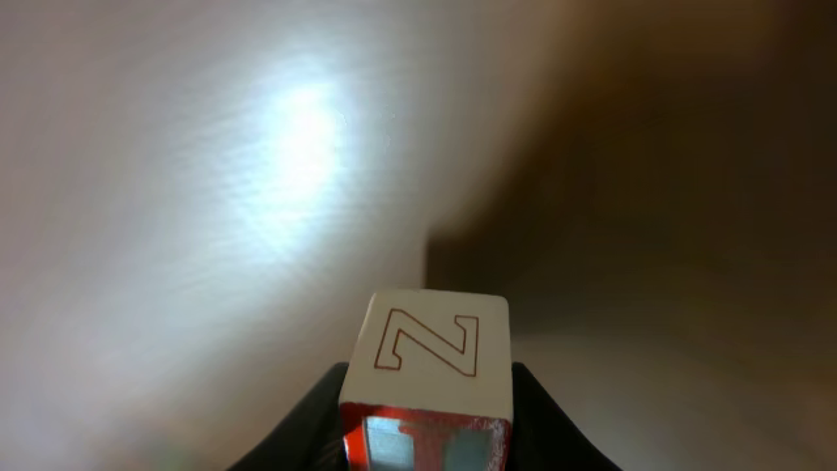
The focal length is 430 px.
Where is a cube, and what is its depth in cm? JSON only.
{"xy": [425, 394], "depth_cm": 7.3}
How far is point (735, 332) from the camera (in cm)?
10.6
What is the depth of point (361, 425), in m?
0.07
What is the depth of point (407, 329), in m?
0.09
